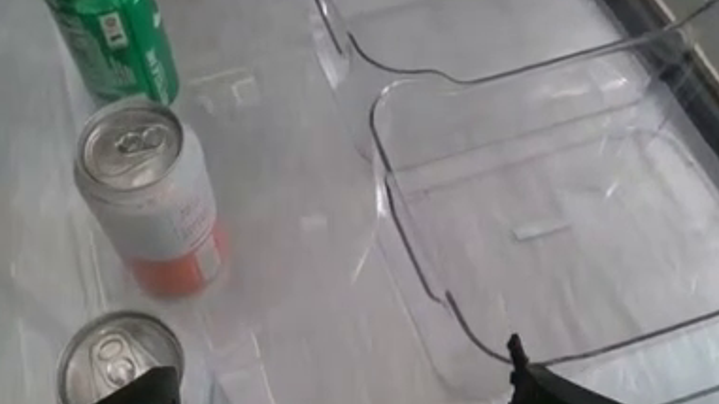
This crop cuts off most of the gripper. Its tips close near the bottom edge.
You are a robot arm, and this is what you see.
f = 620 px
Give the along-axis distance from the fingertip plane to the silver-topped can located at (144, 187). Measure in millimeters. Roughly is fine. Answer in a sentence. Ignoring sideways offset, the silver-topped can located at (144, 187) is ahead of the fingertips along the tool axis by 194 millimetres.
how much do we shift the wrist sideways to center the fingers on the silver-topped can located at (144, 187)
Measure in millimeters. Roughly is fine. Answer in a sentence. Lining my fingers up with the silver-topped can located at (144, 187) takes a sideways move of 82 millimetres to the left.
